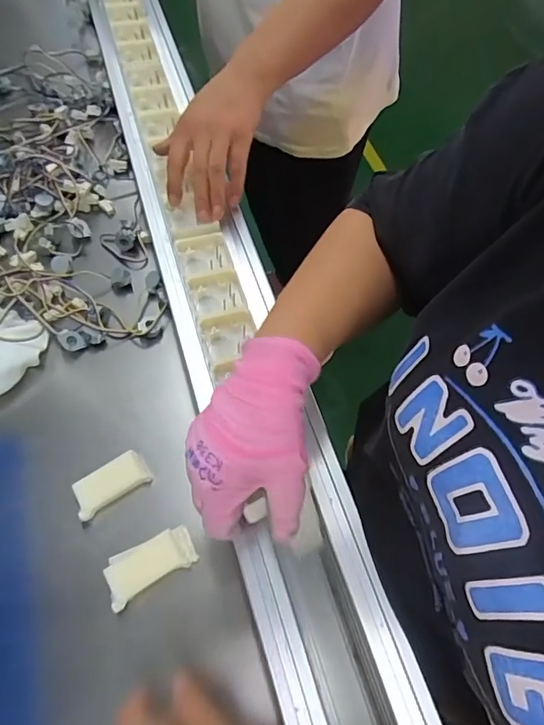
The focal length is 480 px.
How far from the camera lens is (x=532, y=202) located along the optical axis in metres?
0.22

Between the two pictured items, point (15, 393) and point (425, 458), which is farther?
point (15, 393)

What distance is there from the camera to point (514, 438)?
9.15 inches

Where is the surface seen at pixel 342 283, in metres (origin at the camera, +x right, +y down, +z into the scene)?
(0.052, -0.059, 0.359)

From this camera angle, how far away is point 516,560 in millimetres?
228

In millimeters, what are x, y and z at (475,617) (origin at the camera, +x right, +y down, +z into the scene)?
(102, 128, 242)

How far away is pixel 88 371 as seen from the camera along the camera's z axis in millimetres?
613

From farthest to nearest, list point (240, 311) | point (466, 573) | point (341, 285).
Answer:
point (240, 311)
point (341, 285)
point (466, 573)

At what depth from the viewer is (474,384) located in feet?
0.81

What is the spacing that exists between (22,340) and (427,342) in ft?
1.64

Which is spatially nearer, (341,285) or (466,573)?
(466,573)

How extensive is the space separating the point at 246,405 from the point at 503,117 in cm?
20.9

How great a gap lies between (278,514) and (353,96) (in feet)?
2.23

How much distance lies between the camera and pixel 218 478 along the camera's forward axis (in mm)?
298

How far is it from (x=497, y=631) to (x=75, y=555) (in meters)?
0.42

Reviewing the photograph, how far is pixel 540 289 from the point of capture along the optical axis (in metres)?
0.22

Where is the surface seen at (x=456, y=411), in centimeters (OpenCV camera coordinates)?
(9.8, 2.6, 25.6)

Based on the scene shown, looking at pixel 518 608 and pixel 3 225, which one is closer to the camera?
pixel 518 608

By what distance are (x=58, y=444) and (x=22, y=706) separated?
0.25 metres

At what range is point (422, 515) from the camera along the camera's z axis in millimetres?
287

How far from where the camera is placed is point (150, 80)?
0.63 metres

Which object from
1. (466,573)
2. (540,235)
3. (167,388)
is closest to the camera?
(540,235)

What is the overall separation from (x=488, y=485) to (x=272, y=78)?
0.45 metres
